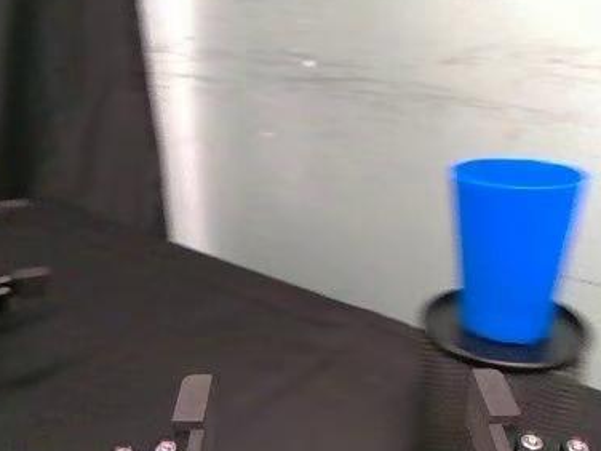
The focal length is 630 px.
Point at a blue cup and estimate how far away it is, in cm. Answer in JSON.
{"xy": [515, 203], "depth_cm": 28.1}
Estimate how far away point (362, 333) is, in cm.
50.8
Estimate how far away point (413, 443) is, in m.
0.380
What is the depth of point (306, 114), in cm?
93.2
